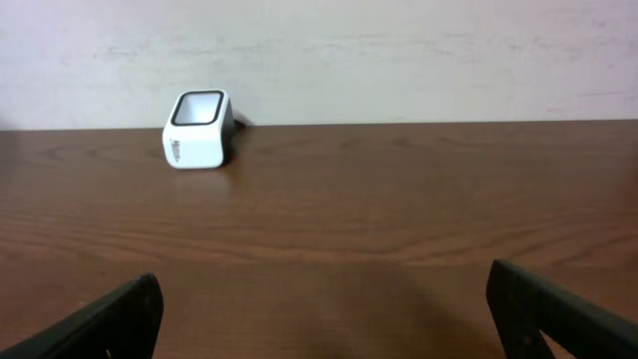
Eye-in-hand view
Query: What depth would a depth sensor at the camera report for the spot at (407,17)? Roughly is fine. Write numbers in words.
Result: Five hundred twelve millimetres
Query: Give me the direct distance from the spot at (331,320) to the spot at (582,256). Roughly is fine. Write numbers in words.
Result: Two hundred fifty-four millimetres
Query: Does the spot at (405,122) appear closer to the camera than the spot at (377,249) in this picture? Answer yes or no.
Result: No
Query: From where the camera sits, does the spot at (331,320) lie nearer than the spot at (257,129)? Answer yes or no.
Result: Yes
